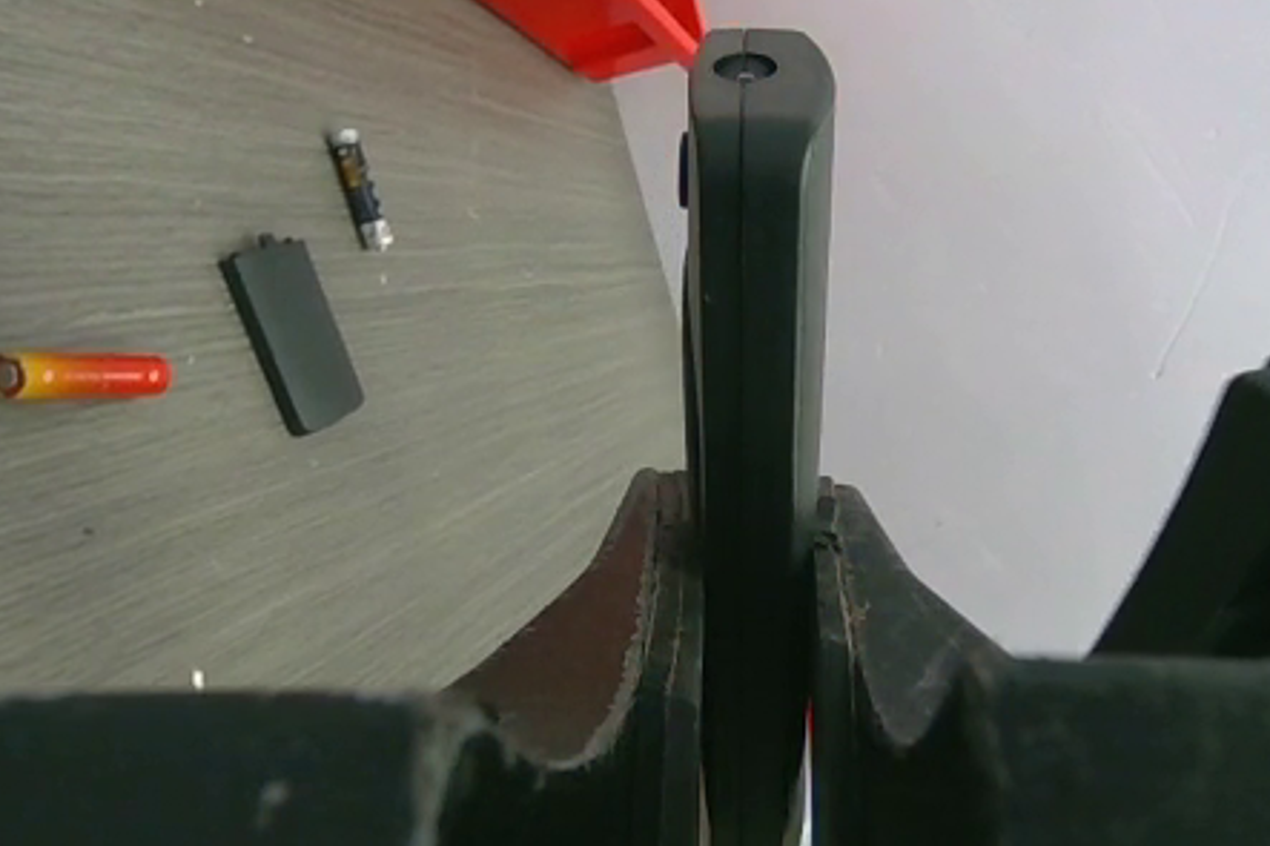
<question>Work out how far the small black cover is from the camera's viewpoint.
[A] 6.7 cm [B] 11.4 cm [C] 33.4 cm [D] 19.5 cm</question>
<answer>[C] 33.4 cm</answer>
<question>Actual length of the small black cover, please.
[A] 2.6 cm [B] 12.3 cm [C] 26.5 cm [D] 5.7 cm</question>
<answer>[D] 5.7 cm</answer>
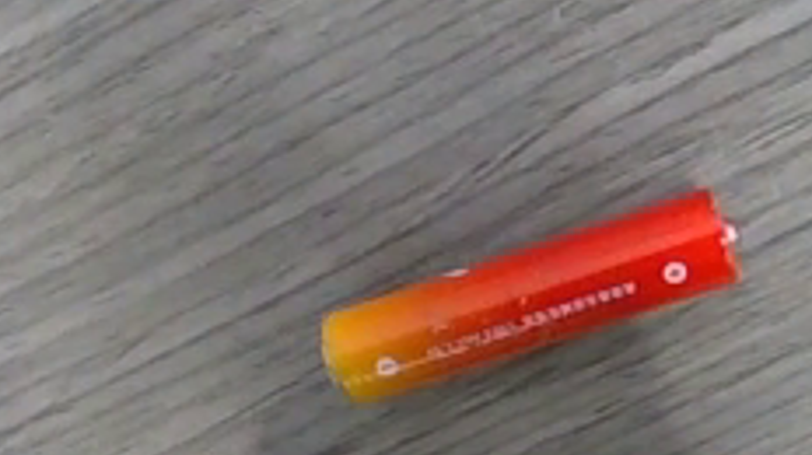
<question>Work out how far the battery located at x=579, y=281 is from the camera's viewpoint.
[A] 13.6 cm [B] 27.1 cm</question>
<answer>[A] 13.6 cm</answer>
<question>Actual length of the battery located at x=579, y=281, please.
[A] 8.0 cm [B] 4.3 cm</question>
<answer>[B] 4.3 cm</answer>
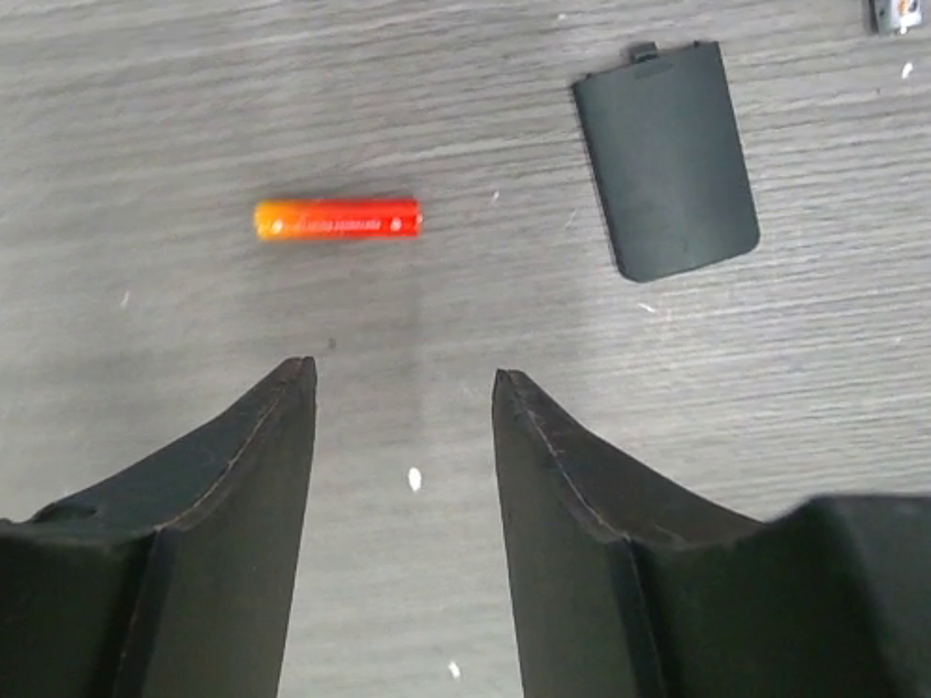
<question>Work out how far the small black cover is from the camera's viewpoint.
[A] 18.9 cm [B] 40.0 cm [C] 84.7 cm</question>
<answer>[A] 18.9 cm</answer>
